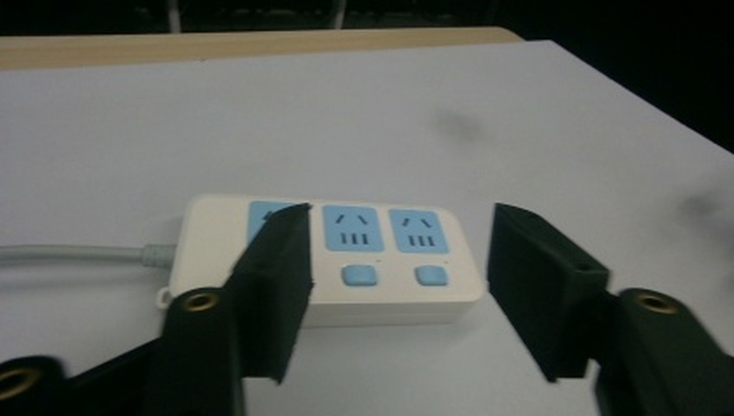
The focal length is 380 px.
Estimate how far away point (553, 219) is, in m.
0.33
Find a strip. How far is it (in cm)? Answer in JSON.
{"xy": [379, 259], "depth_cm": 21.3}
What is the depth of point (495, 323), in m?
0.24
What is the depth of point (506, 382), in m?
0.22
